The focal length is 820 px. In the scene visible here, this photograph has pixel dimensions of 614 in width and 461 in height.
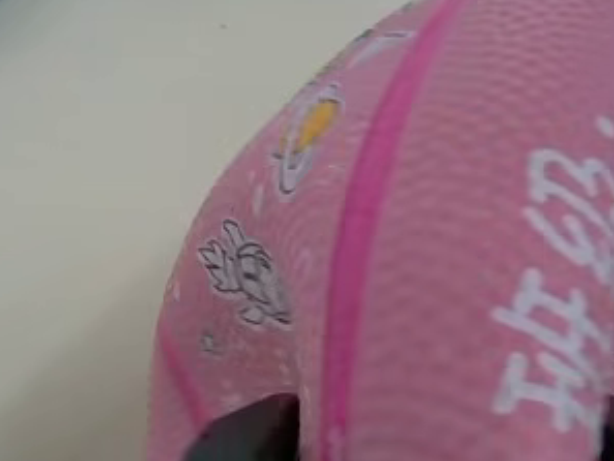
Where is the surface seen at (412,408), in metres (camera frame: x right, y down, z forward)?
(0.008, 0.013, 0.060)

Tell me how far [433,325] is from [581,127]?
0.02 m

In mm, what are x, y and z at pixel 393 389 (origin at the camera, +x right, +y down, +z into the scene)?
(7, 12, 61)

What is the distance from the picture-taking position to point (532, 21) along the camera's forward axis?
8.5 centimetres

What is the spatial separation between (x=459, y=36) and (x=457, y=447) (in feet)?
0.15

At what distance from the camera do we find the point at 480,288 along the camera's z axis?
0.205 feet

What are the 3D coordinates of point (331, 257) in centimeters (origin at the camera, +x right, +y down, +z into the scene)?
(0.2, 0.2, 7.2)

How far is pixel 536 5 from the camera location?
88 millimetres

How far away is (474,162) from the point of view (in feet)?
0.23

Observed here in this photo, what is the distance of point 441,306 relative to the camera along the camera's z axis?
0.06 m

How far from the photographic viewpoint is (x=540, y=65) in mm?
78

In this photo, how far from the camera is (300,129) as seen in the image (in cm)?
10.3

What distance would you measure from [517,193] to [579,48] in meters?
0.02

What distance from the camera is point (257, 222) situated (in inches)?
4.26

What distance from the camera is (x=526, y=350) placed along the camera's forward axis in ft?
0.20
